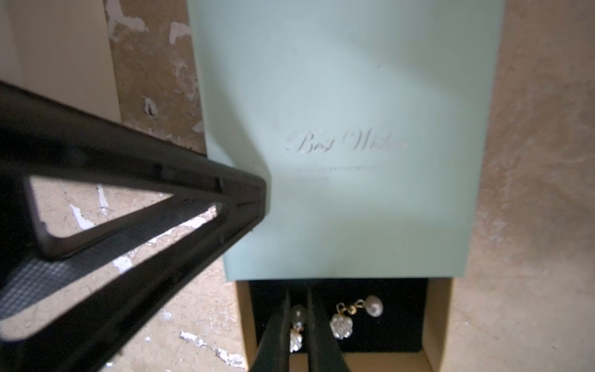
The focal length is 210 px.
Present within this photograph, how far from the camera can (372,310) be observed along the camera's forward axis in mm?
98

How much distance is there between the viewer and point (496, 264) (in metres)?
0.12

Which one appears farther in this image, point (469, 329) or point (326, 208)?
point (469, 329)

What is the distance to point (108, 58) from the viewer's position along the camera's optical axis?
98 millimetres

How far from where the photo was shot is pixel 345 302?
10.0 cm

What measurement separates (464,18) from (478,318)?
14.7 centimetres

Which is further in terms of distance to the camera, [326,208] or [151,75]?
[151,75]

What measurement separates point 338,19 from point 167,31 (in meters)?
0.08

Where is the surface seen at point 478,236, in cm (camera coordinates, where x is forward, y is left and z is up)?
(11.2, -9.8, -2.6)

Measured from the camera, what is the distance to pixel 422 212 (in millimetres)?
74

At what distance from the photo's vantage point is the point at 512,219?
109 mm

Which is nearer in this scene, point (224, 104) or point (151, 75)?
point (224, 104)

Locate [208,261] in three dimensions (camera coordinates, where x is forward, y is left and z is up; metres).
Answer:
(0.061, 0.026, -0.021)

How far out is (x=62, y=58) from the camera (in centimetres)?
8.0

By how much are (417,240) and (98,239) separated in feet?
0.37

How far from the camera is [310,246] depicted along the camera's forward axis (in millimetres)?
78

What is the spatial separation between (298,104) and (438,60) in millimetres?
45

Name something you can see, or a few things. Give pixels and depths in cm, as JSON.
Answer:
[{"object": "jewelry box", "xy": [354, 96], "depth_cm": 6.8}]
